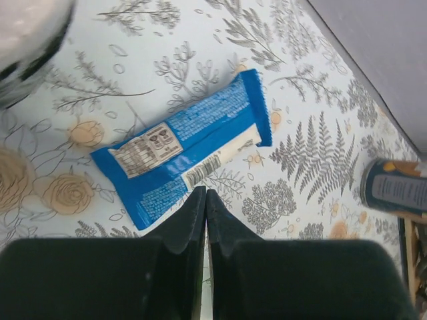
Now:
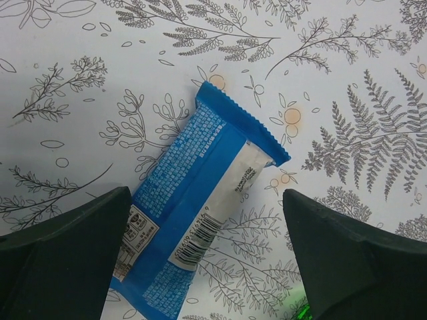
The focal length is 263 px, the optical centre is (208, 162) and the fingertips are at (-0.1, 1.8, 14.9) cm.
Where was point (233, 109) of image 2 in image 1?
[258, 96]
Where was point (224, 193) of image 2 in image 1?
[233, 147]
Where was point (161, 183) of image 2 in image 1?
[194, 119]
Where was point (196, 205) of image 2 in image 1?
[213, 146]
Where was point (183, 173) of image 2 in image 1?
[211, 120]
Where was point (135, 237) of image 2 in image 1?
[161, 148]
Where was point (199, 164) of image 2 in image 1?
[224, 120]
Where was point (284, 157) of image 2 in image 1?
[268, 143]
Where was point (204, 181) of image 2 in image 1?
[224, 134]
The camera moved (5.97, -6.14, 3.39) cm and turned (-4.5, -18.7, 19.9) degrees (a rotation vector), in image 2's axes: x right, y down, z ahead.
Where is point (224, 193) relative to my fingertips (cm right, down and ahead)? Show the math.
In image 1: (233, 147)
Lens distortion: small
Corrected for the turn = (233, 147) rotated by (4.5, 18.7, -19.9) degrees = (313, 100)
Parallax in y = 100 - 193 = -93 px
Pixels from centre = 100 - 162 = -62 px
Depth = (focal length * move down - pixels from centre * move ahead) / parallax = (263 * (-6.14) - (-62) * 3.39) / (-93) = (-1614.82 - (-210.18)) / (-93) = -1404.64 / (-93) = 15.1 cm
Right of the camera = (x - centre x) * depth / focal length = (224 - 208) * 15.1 / 263 = 0.9 cm
Down from the camera = (y - centre y) * depth / focal length = (193 - 162) * 15.1 / 263 = 1.8 cm
Offset = (right, down, depth) - fingertips = (0.9, 1.8, 15.1) - (-0.1, 1.8, 14.9) = (1.0, 0.0, 0.2) cm
Is that point where the fingertips would close? yes
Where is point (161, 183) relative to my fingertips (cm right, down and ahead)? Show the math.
In image 1: (194, 119)
Lens distortion: small
Corrected for the turn = (194, 119) rotated by (4.5, 18.7, -19.9) degrees = (262, 89)
Parallax in x = 262 - 161 = 101 px
Pixels from centre = 262 - 208 = 54 px
Depth = (focal length * move right - pixels from centre * move ahead) / parallax = (263 * 5.97 - 54 * 3.39) / 101 = (1570.11 - 183.06) / 101 = 1387.05 / 101 = 13.7 cm
Right of the camera = (x - centre x) * depth / focal length = (161 - 208) * 13.7 / 263 = -2.4 cm
Down from the camera = (y - centre y) * depth / focal length = (183 - 162) * 13.7 / 263 = 1.1 cm
Offset = (right, down, depth) - fingertips = (-2.4, 1.1, 13.7) - (-0.1, 1.8, 14.9) = (-2.3, -0.7, -1.2) cm
Is that point where the fingertips would close? maybe
